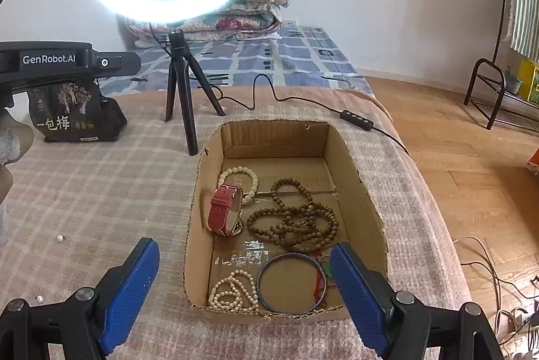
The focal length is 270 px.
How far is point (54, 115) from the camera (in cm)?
45.5
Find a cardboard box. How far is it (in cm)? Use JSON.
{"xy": [309, 153], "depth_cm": 39.1}
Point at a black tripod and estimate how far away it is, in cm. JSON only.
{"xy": [181, 56], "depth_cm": 39.4}
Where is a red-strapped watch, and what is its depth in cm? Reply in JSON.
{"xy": [226, 201], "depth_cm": 26.4}
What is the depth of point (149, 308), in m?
0.23
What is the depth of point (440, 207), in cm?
70.2
